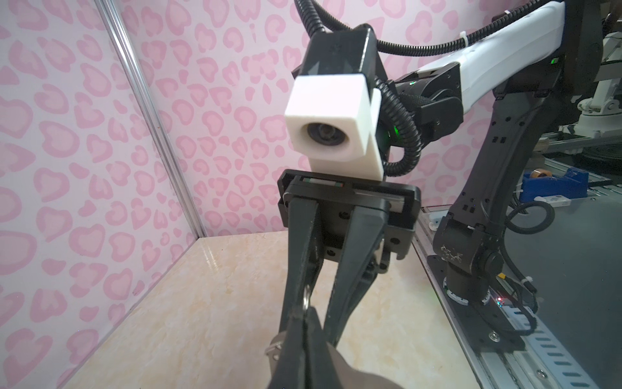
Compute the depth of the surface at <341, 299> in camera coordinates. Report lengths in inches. 4.5
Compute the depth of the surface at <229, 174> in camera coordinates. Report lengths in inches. 29.7
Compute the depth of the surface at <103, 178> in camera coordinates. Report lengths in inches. 21.6
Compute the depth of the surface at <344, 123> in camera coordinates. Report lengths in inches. 3.2
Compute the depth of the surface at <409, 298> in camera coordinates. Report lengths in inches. 16.9
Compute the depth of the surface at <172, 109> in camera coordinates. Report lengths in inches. 27.2
